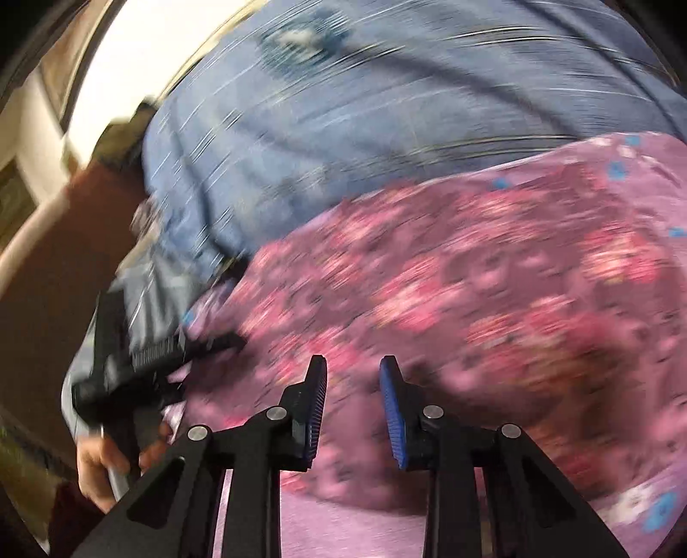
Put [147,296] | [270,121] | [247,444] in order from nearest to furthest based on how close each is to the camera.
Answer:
[247,444]
[270,121]
[147,296]

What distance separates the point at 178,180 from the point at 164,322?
268mm

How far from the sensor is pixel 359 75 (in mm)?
235

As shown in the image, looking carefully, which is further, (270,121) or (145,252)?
(145,252)

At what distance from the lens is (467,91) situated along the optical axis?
0.655 feet

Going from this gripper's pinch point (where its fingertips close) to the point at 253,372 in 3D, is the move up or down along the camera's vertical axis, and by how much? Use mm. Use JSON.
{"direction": "down", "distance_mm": 33}

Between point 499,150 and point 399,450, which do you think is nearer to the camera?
point 399,450

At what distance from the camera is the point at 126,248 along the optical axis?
20.64 inches

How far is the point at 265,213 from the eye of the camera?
0.369 meters

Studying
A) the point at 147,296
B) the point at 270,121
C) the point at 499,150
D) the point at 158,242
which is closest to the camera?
the point at 499,150

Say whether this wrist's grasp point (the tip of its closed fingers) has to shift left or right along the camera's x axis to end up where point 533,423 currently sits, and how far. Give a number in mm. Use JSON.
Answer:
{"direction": "right", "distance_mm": 79}

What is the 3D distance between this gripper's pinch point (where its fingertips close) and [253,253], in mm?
346

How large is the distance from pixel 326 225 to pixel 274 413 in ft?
0.908

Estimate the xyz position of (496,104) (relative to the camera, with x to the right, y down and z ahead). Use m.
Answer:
(0.158, -0.202, 0.194)

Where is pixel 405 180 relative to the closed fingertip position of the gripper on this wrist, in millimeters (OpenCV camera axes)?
(64, -166, 150)

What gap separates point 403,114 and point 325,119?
0.324 feet

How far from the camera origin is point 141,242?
0.528 m

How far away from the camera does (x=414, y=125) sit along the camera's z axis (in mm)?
245

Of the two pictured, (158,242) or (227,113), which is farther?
(158,242)

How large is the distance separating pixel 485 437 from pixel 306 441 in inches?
2.20

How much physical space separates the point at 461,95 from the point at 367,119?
0.376 feet

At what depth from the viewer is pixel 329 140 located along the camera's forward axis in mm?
287

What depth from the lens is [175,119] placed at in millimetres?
351

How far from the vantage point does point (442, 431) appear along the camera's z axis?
0.067 metres

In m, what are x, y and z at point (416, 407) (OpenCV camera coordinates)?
(0.023, 0.039, 0.082)

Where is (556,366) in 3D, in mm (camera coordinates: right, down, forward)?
(97, 34, 91)

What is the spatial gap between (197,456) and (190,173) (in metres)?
0.492
